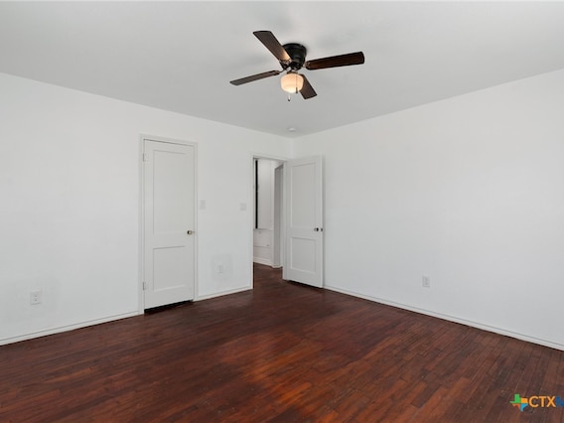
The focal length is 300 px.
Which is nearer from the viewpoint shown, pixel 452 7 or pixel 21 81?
pixel 452 7

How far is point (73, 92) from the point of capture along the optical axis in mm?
3199

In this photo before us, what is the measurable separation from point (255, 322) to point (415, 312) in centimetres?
201

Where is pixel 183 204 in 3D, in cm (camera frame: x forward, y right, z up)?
(406, -136, 10)

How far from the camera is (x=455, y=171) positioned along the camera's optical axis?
3446 millimetres

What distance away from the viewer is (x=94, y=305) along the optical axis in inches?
131

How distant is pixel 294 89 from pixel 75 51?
1817mm

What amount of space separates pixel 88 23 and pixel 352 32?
1853 mm

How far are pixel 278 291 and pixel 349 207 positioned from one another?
1714 millimetres

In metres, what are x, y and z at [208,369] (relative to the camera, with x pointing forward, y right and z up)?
(2.38, -0.60, -1.27)

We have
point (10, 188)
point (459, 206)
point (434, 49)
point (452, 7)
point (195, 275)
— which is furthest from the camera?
point (195, 275)

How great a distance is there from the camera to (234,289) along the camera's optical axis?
4.60 meters

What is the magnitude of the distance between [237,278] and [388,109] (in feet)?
10.6

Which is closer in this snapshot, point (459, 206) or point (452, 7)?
point (452, 7)

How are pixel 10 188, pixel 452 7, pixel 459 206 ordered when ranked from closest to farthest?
pixel 452 7 < pixel 10 188 < pixel 459 206

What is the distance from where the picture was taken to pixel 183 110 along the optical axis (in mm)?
3915

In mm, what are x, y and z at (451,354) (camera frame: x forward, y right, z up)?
(2658, 1501, -1273)

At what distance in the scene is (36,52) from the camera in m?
2.42

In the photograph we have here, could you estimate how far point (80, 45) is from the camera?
2.31m

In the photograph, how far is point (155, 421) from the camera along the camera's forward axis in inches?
70.7

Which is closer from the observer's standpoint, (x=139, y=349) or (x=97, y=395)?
(x=97, y=395)

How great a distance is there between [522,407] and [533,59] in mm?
2733

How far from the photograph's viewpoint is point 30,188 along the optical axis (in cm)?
295
